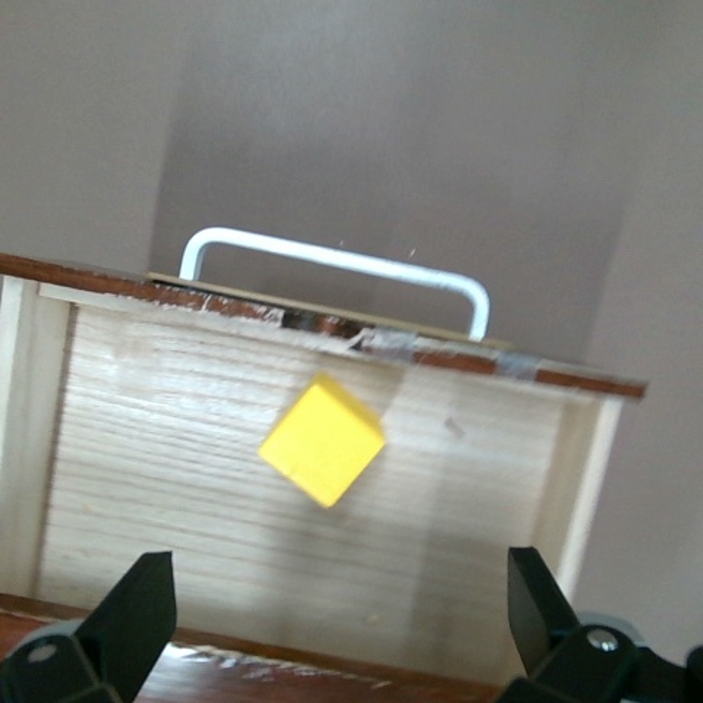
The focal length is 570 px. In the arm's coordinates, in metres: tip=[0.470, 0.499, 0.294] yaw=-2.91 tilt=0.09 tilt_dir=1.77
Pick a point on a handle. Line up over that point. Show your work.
Handle: at (460, 284)
Where the gripper would land: (356, 412)
Error right in the picture: about 0.056 m
Error up in the picture: about 0.065 m
Picture right, in the arm's axes = (cos(yaw), sin(yaw)) = (cos(-2.91), sin(-2.91)) = (-0.973, -0.230)
Picture up, in the arm's axes = (-sin(yaw), cos(yaw)) = (0.230, -0.973)
Move = error right * picture right + error up * picture up = 0.056 * (-0.973, -0.230) + 0.065 * (0.230, -0.973) = (-0.040, -0.076) m
Target = tip + move = (0.470, 0.499) + (-0.040, -0.076) = (0.430, 0.423) m
Length of the move = sqrt((-0.040)^2 + (-0.076)^2) = 0.086 m
Already lined up (within 0.02 m)? 0.086 >= 0.02, so no
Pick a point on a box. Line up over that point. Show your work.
Box: at (138, 388)
Where the gripper would land: (356, 412)
Error right in the picture: about -0.132 m
Error up in the picture: about 0.004 m
Picture right, in the arm's axes = (cos(yaw), sin(yaw)) = (cos(-2.91), sin(-2.91)) = (-0.973, -0.230)
Picture up, in the arm's axes = (-sin(yaw), cos(yaw)) = (0.230, -0.973)
Move = error right * picture right + error up * picture up = -0.132 * (-0.973, -0.230) + 0.004 * (0.230, -0.973) = (0.129, 0.026) m
Target = tip + move = (0.470, 0.499) + (0.129, 0.026) = (0.599, 0.525) m
Length of the move = sqrt(0.129^2 + 0.026^2) = 0.132 m
Already lined up (within 0.02 m)? 0.132 >= 0.02, so no
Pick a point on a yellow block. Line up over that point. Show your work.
Yellow block: at (327, 438)
Where the gripper would land: (356, 412)
Error right in the picture: about -0.015 m
Error up in the picture: about -0.013 m
Picture right, in the arm's axes = (cos(yaw), sin(yaw)) = (cos(-2.91), sin(-2.91)) = (-0.973, -0.230)
Picture up, in the arm's axes = (-sin(yaw), cos(yaw)) = (0.230, -0.973)
Move = error right * picture right + error up * picture up = -0.015 * (-0.973, -0.230) + (-0.013) * (0.230, -0.973) = (0.012, 0.016) m
Target = tip + move = (0.470, 0.499) + (0.012, 0.016) = (0.482, 0.515) m
Length of the move = sqrt(0.012^2 + 0.016^2) = 0.02000 m
Already lined up (within 0.02 m)? 0.02000 >= 0.02, so no
